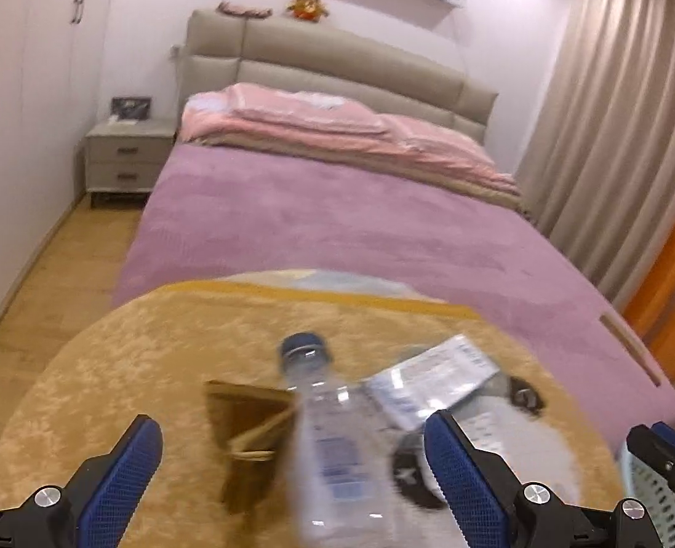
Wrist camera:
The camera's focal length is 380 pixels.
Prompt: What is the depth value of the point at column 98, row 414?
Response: It's about 0.22 metres away.

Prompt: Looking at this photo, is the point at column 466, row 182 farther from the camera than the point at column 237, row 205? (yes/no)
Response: Yes.

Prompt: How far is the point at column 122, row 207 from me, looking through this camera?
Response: Roughly 1.80 metres from the viewpoint.

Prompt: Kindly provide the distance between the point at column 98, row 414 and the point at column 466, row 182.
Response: Roughly 1.83 metres in a straight line.

